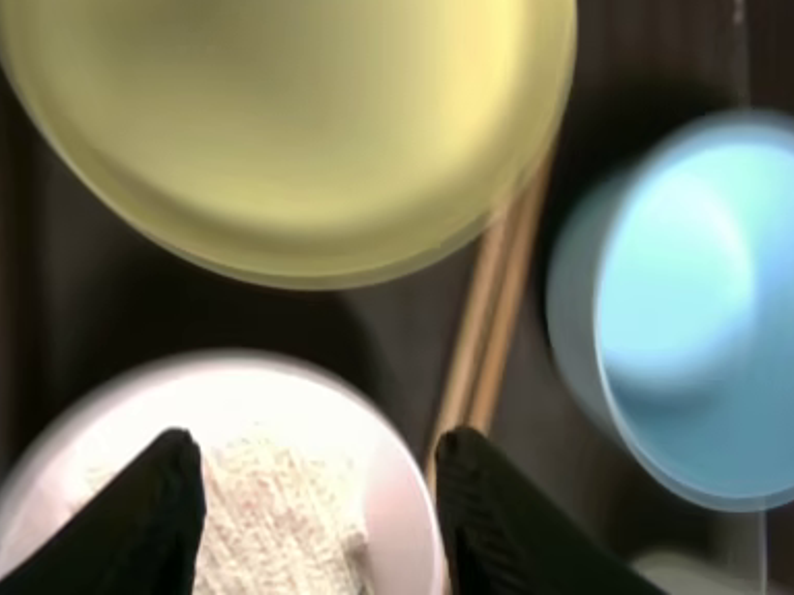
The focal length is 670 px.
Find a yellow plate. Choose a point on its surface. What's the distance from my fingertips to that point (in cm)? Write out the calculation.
Where the fingertips would meet: at (306, 462), depth ≈ 9.5 cm
Yellow plate: at (282, 15), depth ≈ 22.8 cm
Ahead = object depth - fingertip depth = 22.8 - 9.5 = 13.3 cm
Right of the fingertips ≈ -0.9 cm
Down from the fingertips ≈ -10.5 cm
Straight-line distance = √(ahead² + right² + down²) = √(13.3² + (-0.9)² + (-10.5)²) = 17.0 cm
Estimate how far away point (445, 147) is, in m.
0.24
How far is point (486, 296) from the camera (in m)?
0.24
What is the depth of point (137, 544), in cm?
7.1
